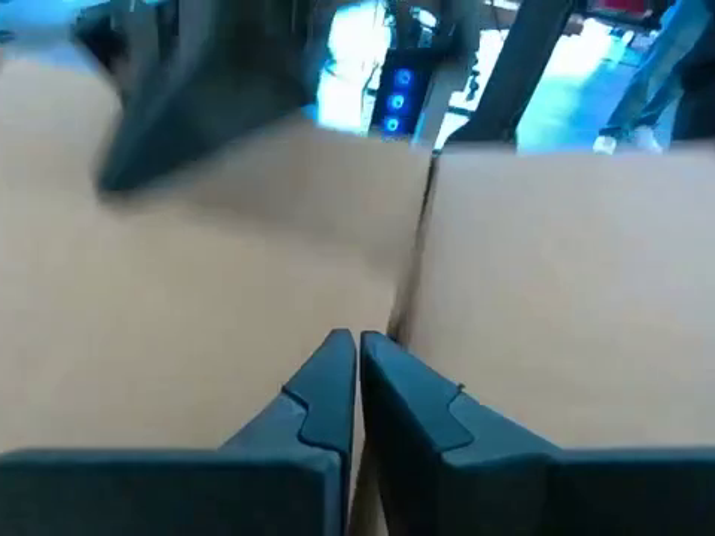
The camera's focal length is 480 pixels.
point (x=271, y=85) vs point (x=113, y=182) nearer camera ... Point (x=113, y=182)
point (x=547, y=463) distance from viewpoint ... 37 mm
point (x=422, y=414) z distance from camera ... 68 mm
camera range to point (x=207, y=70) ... 150 mm
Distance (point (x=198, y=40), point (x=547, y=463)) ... 152 mm
